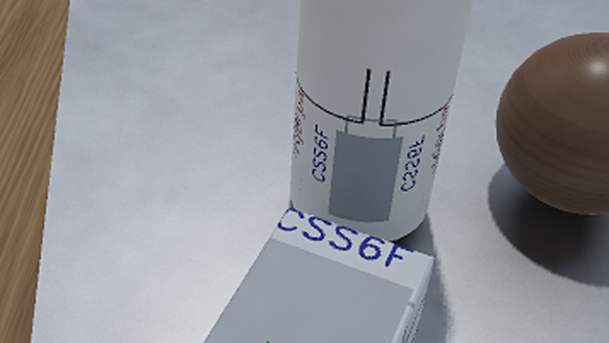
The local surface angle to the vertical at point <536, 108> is 28°.
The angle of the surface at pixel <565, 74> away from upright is 54°.
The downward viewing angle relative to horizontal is 43°.
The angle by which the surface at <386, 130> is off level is 90°.
